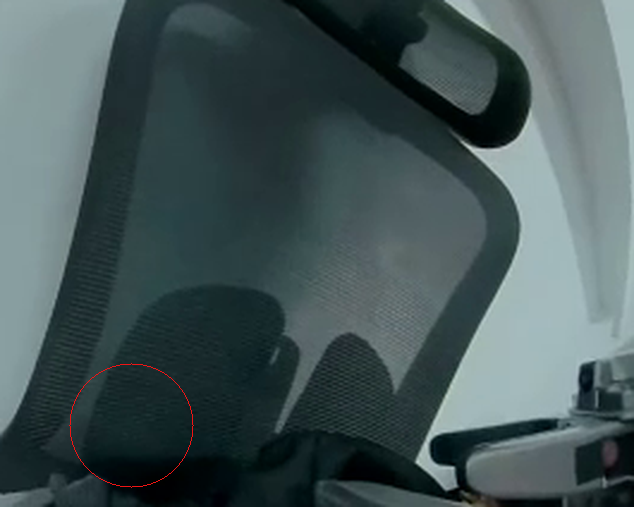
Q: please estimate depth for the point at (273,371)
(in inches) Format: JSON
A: {"estimate_in": 12.4}
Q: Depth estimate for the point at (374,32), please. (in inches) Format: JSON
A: {"estimate_in": 16.3}
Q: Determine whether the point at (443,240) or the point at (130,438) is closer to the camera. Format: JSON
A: {"estimate": "point at (130,438)"}
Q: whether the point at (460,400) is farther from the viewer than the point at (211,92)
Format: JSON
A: {"estimate": true}
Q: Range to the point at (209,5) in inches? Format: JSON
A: {"estimate_in": 11.8}
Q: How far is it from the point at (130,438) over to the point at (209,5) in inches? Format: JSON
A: {"estimate_in": 15.4}
